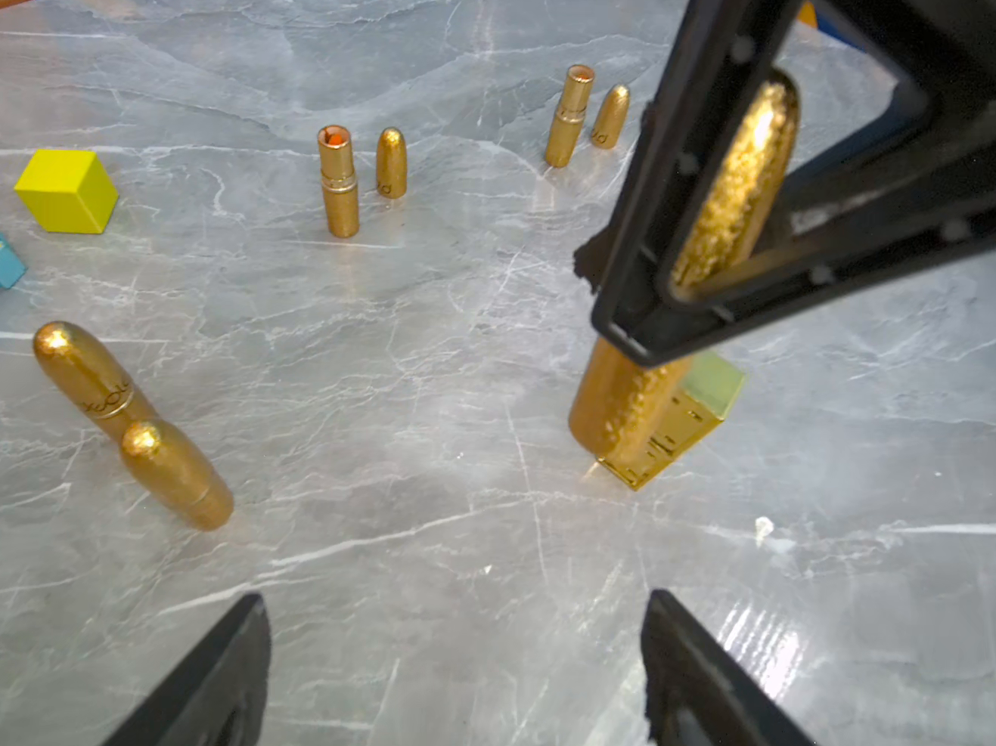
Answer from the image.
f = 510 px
lateral offset of the gold bullet-shaped lipstick at (165,460) from the gripper fingers in m?
left 0.090
Determine the axial distance between the fingertips and the gold bullet-shaped lipstick at (165,460). (Unit: m) Leave out the unit.
0.059
